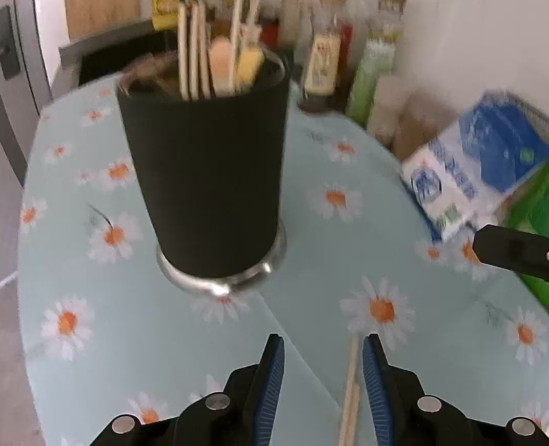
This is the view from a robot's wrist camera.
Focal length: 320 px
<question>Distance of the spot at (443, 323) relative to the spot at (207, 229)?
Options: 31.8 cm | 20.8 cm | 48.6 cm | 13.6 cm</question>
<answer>20.8 cm</answer>
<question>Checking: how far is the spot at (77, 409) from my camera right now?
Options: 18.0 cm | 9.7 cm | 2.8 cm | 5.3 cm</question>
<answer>18.0 cm</answer>
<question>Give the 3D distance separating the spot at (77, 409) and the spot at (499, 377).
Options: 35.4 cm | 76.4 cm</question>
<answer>35.4 cm</answer>
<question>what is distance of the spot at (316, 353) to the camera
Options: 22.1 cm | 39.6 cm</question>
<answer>22.1 cm</answer>
